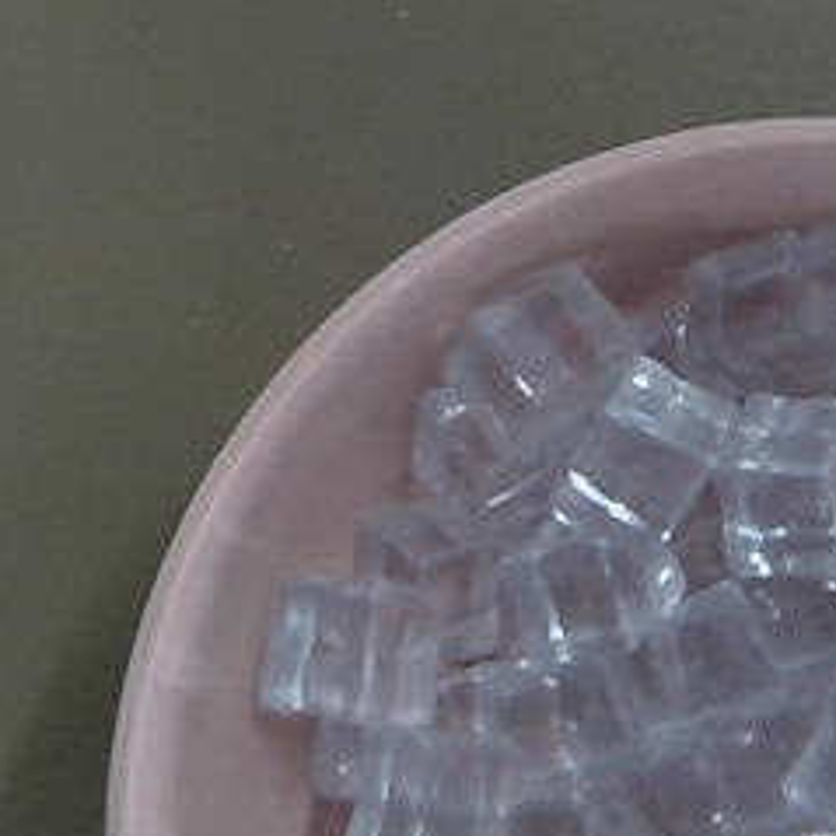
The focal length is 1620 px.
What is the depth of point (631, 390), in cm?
26.6
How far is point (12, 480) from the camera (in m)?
0.333
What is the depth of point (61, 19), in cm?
34.2
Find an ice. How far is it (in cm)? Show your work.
Position in the image: (795, 459)
Opposite edges: (789, 574), (797, 399)
Span in pixels = √((797 − 789)² + (574 − 399)²) = 175 px
True span ≈ 2.9 cm
Distance from the camera = focal length × true span ÷ span in pixels = 1620 × 2.9 ÷ 175 = 26.8 cm
